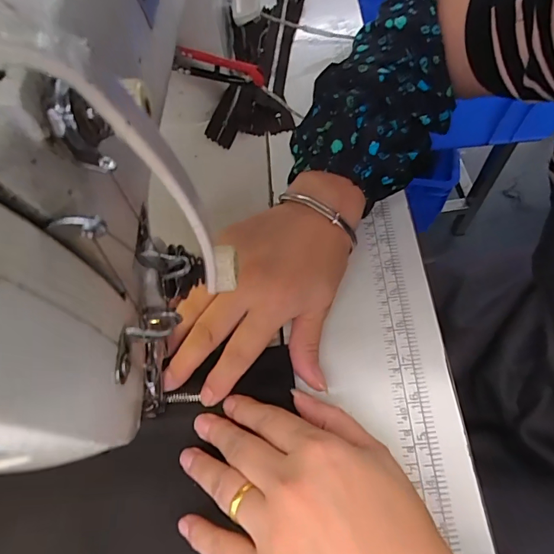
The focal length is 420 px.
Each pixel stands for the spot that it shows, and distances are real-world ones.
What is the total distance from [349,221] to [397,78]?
11.9cm

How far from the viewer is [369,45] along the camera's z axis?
1.111ft

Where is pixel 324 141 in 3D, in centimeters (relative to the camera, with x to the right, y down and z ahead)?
(3.4, -9.7, 30.2)

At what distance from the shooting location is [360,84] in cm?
30.5

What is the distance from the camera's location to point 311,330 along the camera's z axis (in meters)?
0.272

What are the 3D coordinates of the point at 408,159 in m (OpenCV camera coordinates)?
(0.092, -0.083, 0.296)

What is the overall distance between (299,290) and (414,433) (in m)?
0.119

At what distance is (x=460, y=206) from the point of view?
1080 millimetres

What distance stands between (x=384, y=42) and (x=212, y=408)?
0.304 metres

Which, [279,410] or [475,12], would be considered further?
[475,12]

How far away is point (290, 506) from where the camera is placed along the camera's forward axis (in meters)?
0.192

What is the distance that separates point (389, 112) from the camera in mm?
308

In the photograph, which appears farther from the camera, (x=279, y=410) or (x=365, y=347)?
(x=365, y=347)

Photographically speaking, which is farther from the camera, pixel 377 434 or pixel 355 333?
pixel 355 333

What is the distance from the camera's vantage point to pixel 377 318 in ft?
0.997

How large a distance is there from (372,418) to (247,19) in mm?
340

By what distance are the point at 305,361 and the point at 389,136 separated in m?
0.168

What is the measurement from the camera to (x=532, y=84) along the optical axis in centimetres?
29.6

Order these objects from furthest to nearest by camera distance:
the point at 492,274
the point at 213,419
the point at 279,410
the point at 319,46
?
the point at 492,274, the point at 319,46, the point at 213,419, the point at 279,410

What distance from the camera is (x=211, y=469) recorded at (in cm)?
23.6

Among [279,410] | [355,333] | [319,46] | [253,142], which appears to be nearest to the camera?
[279,410]

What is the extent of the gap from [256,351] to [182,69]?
0.238 metres

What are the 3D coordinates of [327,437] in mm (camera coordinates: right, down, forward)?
(26, 82, 215)
